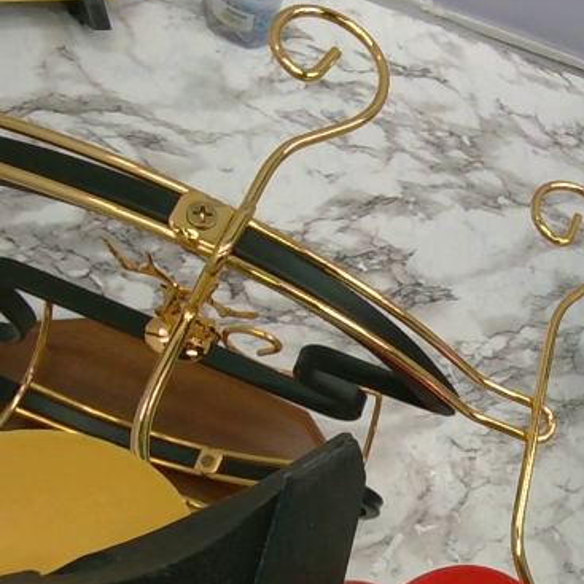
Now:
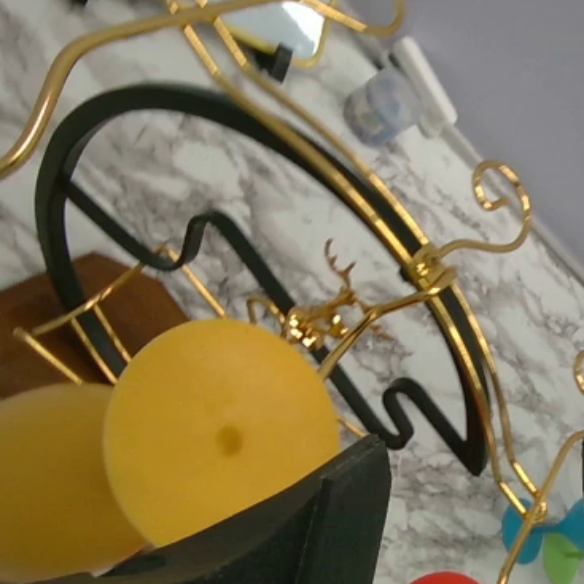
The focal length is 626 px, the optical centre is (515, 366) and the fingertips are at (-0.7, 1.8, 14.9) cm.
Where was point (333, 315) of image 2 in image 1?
[182, 314]
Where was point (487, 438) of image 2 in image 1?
[435, 389]
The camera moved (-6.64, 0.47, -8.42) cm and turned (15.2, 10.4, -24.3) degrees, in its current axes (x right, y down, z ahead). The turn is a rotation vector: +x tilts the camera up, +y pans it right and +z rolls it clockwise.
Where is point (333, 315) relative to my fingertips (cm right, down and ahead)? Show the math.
Same point in image 1: (182, 314)
Lens distortion: small
Without the rotation = (182, 314) rotated by (-15.2, -10.4, 24.3) degrees = (52, 307)
Disparity in x = 52 - 333 = -281 px
Pixels from centre = 52 - 515 = -463 px
Depth = (focal length × move right - pixels from centre × move ahead) / disparity = (626 × (-6.64) - (-463) × (-8.42)) / (-281) = (-4156.64 - 3898.46) / (-281) = -8055.1 / (-281) = 28.7 cm
Right of the camera = (x - centre x) × depth / focal length = (333 - 515) × 28.7 / 626 = -8.3 cm
Down from the camera = (y - centre y) × depth / focal length = (315 - 366) × 28.7 / 626 = -2.3 cm
Offset = (right, down, depth) - fingertips = (-8.3, -2.3, 28.7) - (-0.7, 1.8, 14.9) = (-7.6, -4.1, 13.8) cm
Between the fingers? no
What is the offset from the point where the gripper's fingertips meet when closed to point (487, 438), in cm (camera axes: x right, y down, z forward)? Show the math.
Same point in image 1: (435, 389)
Lens distortion: small
Without the rotation = (435, 389) rotated by (-15.2, -10.4, 24.3) degrees = (273, 497)
Disparity in x = 273 - 487 = -214 px
Pixels from centre = 273 - 515 = -242 px
Depth = (focal length × move right - pixels from centre × move ahead) / disparity = (626 × (-6.64) - (-242) × (-8.42)) / (-214) = (-4156.64 - 2037.64) / (-214) = -6194.28 / (-214) = 28.9 cm
Right of the camera = (x - centre x) × depth / focal length = (487 - 515) × 28.9 / 626 = -1.3 cm
Down from the camera = (y - centre y) × depth / focal length = (438 - 366) × 28.9 / 626 = 3.3 cm
Offset = (right, down, depth) - fingertips = (-1.3, 3.3, 28.9) - (-0.7, 1.8, 14.9) = (-0.6, 1.5, 14.0) cm
Between the fingers? no
